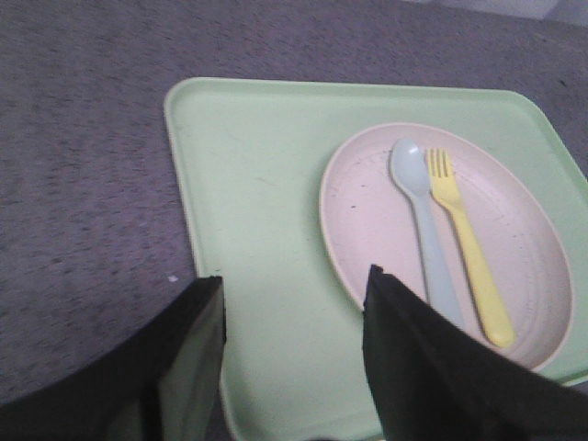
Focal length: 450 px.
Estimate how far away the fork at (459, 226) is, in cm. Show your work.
Actual size ≈ 15.9 cm
Opposite edges: (430, 148), (505, 346)
Apparent size = √((505 − 430)² + (346 − 148)²) = 212 px
Distance from the camera = focal length × actual size ÷ apparent size = 450 × 15.9 ÷ 212 = 33.8 cm
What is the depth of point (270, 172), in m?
0.330
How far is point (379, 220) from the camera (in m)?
0.336
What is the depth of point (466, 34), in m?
0.525
